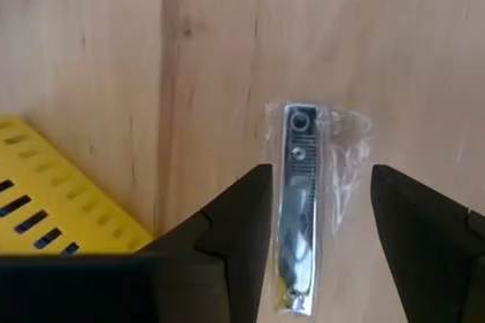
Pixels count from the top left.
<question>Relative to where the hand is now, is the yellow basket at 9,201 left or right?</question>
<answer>In this image, the yellow basket at 9,201 sits on the gripper's left.</answer>
